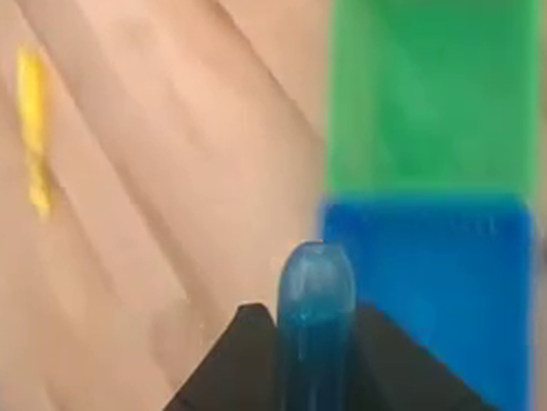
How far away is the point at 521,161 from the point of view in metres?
0.386

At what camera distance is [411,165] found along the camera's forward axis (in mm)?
457

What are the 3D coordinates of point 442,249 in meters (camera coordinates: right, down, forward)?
(0.102, 0.027, 0.441)

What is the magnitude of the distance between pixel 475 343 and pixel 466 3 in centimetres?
21.1

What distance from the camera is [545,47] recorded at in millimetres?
439

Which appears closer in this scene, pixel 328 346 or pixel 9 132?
pixel 328 346

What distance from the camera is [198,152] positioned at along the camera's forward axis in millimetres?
515

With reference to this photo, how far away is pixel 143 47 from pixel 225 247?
0.172 m

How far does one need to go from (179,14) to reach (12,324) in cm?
27.7

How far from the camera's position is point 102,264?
0.531 m

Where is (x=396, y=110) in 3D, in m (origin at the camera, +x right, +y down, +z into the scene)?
(0.078, -0.060, 0.465)

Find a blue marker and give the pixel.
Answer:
(306, 394)

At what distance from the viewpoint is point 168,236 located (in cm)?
51.4

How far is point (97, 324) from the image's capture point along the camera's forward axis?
0.525 m

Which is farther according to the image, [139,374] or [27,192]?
[27,192]

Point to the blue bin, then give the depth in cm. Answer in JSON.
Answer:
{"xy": [433, 289], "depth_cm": 44.0}

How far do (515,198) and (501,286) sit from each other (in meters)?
0.071

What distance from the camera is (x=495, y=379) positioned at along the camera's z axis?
16.56 inches

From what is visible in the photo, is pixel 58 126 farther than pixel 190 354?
Yes
